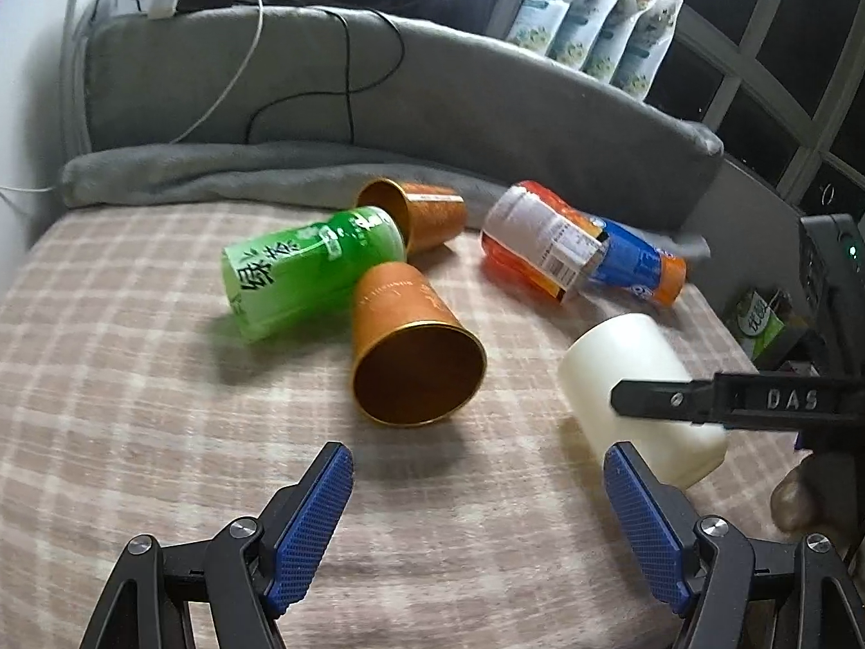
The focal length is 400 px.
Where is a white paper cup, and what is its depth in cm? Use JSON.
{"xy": [620, 348], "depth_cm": 20.3}
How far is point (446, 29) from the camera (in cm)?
30.2
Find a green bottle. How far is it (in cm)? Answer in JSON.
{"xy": [281, 278], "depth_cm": 20.2}
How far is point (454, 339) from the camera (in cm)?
21.9
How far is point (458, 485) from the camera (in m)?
0.201
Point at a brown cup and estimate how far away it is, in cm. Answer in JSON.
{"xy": [420, 365], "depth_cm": 23.4}
